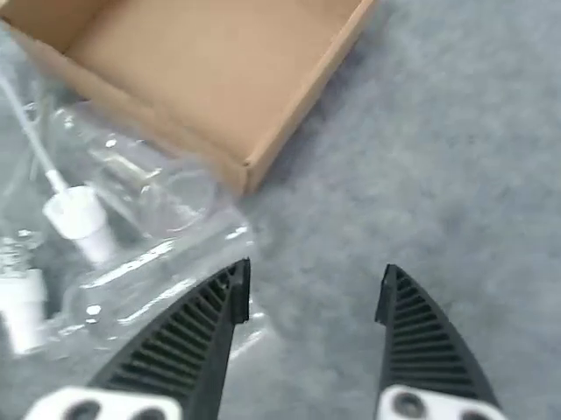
For this image, determine the depth of pixel (455, 358). I need it in inches.
=> 3.5 in
How far does pixel (255, 326) lie from the point of view of this shot? I need it in inches.
=> 8.7 in
From where this photo was taken, how far away is pixel (507, 318)? I need it in inches.
=> 9.4 in
What's the camera depth reading for pixel (140, 367)? I need it in inches.
=> 3.3 in
Between pixel (455, 358) and pixel (539, 13), what's the distance? I need it in inches.
=> 13.6 in
